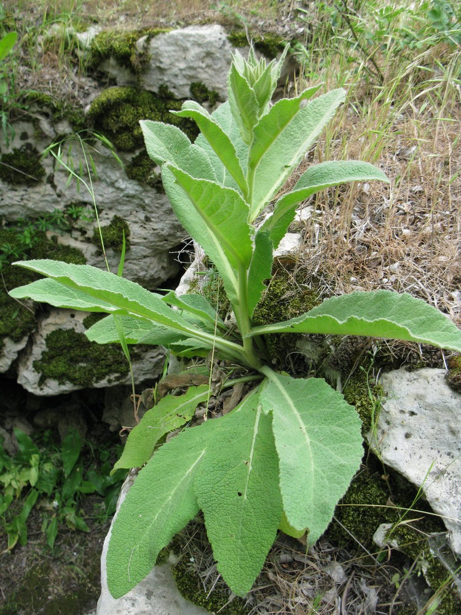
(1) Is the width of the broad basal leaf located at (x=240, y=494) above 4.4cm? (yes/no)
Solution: yes
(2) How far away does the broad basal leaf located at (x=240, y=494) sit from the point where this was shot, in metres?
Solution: 0.786m
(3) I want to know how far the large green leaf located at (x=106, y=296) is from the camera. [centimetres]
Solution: 79.2cm
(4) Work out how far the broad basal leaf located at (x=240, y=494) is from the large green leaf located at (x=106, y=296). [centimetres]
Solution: 28.6cm
